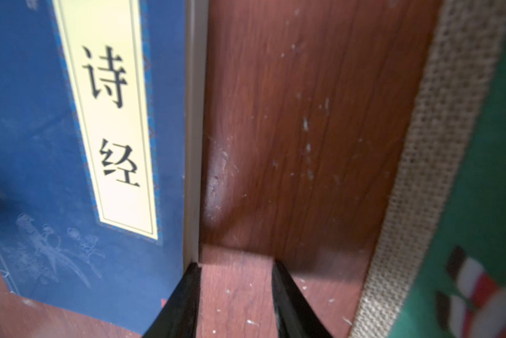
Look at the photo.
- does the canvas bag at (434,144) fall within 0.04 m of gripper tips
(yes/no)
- No.
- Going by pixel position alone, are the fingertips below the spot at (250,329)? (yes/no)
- No.
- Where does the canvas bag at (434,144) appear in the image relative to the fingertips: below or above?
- Above.
